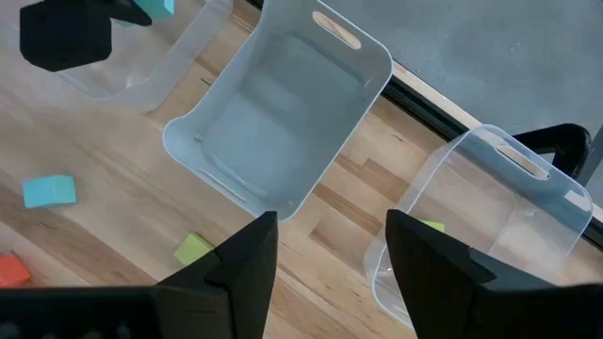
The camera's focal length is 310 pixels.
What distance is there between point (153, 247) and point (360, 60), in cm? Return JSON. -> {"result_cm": 31.0}
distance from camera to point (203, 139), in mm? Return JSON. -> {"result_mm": 349}
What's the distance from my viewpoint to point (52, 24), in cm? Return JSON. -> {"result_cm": 21.7}
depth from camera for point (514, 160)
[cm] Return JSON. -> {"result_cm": 31.8}
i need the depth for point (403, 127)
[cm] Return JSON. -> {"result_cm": 36.6}
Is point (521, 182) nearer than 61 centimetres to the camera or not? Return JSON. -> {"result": true}
